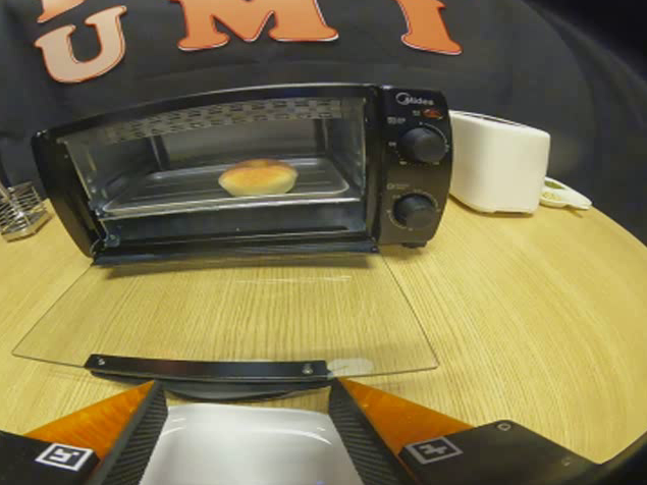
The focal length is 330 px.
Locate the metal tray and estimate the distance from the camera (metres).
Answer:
(174, 199), 0.314 metres

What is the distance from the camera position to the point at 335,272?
304 millimetres

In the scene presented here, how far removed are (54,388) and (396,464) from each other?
9.92 inches

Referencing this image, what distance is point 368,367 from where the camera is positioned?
205mm

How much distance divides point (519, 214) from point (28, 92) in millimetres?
1157

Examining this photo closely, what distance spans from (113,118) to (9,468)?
11.19 inches

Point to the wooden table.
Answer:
(551,331)

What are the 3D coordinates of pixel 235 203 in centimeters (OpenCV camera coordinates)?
(-7.8, -4.2, 29.2)

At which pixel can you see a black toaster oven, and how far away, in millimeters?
(243,227), 309 millimeters

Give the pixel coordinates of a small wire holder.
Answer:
[16, 209]

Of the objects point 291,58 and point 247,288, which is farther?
point 291,58

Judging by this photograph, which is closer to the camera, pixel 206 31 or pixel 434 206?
pixel 434 206

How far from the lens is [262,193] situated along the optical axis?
11.68 inches

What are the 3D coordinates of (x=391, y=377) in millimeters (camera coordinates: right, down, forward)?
(49, 97, 197)

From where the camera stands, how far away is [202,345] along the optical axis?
8.68 inches

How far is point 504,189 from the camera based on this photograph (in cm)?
40.0

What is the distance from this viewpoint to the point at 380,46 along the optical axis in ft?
2.025

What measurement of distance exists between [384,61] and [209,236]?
0.628 m

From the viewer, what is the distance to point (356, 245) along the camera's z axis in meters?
0.303

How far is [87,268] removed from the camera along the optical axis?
0.328m

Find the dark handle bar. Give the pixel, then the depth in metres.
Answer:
[207, 368], 0.167 metres

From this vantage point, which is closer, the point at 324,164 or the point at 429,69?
the point at 324,164

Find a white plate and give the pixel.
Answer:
(246, 484)
